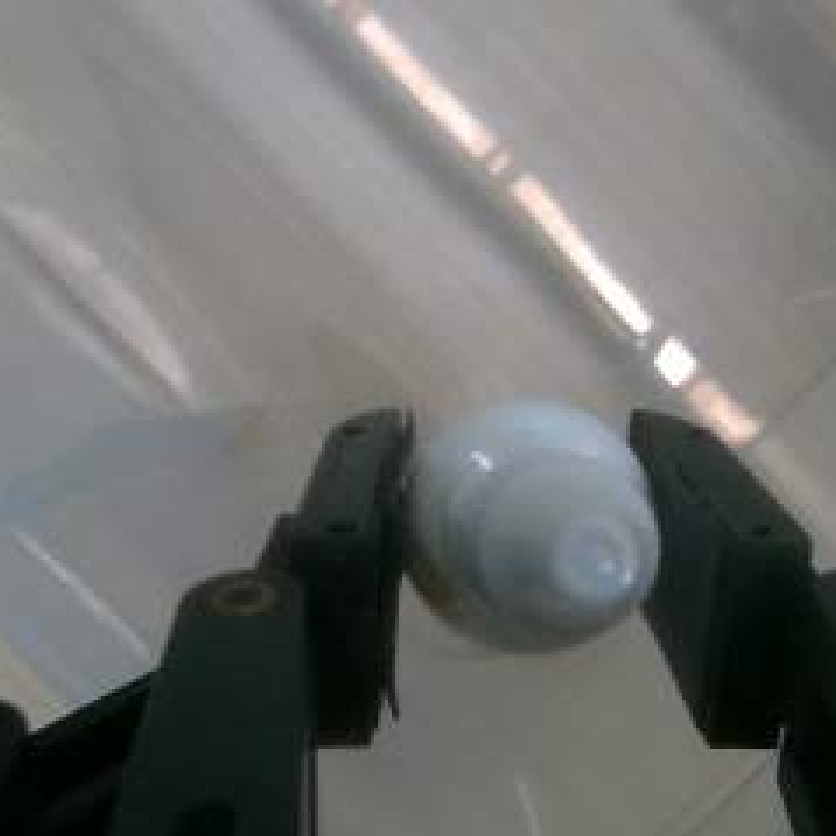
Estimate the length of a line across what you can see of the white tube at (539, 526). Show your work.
Actual size ≈ 2.7 cm
Endpoints: (411, 526), (655, 526)
Size in pixels = 655 − 411 = 244 px
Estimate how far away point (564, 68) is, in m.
0.187
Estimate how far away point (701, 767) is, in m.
0.202
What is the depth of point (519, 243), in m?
0.191
